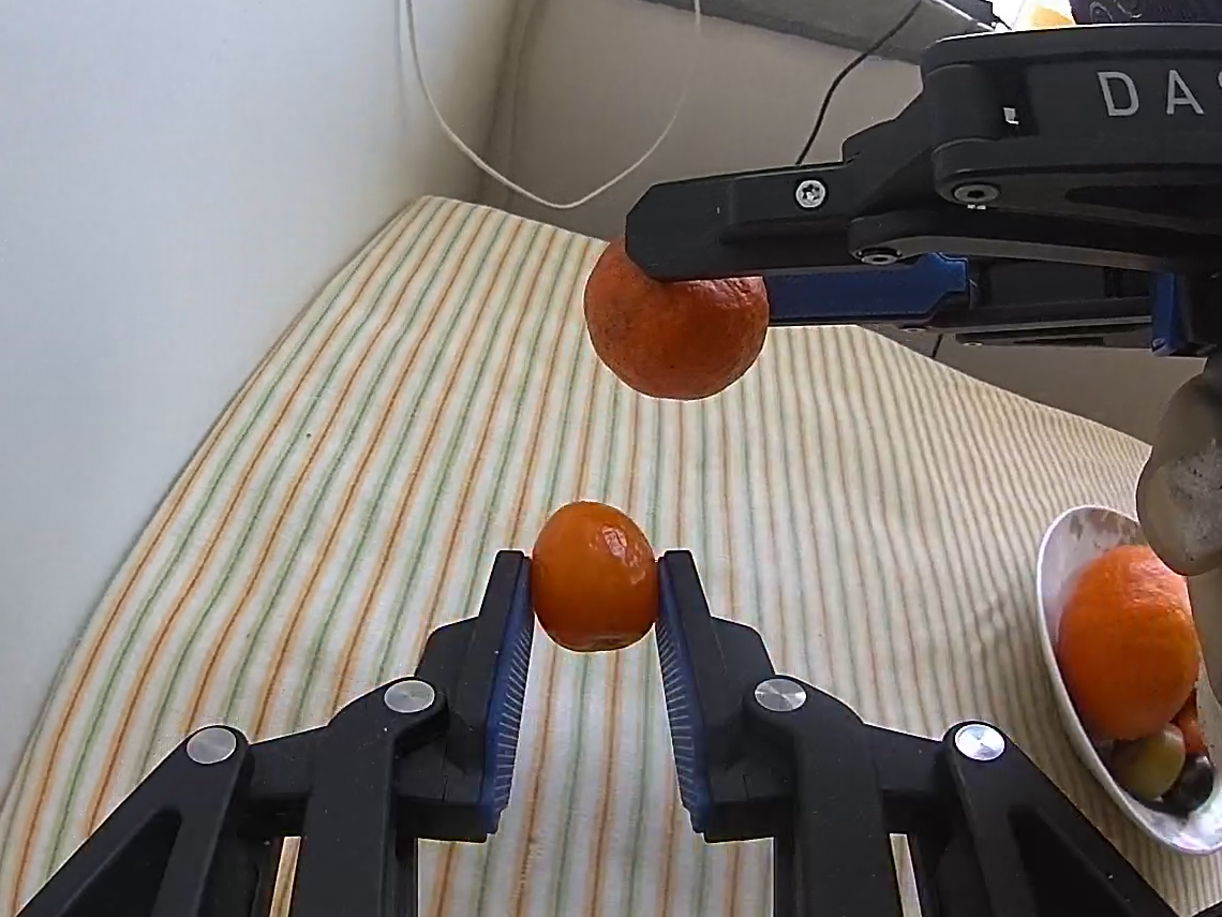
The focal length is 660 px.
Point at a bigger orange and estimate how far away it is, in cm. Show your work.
Pixel: (677, 338)
Opposite edges: (583, 303), (759, 352)
Span in pixels = √((759 - 583)² + (352 - 303)²) = 183 px
Actual span ≈ 4.2 cm
Distance = focal length × actual span / span in pixels = 660 × 4.2 / 183 = 15.1 cm
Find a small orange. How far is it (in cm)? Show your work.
Pixel: (594, 592)
Opposite edges: (594, 502), (594, 652)
Span in pixels = 652 - 502 = 150 px
Actual span ≈ 2.8 cm
Distance = focal length × actual span / span in pixels = 660 × 2.8 / 150 = 12.3 cm
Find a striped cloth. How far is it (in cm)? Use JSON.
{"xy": [308, 461], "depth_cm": 20.4}
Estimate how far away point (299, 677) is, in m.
0.151
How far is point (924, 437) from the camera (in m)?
0.298
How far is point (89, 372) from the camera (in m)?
0.130
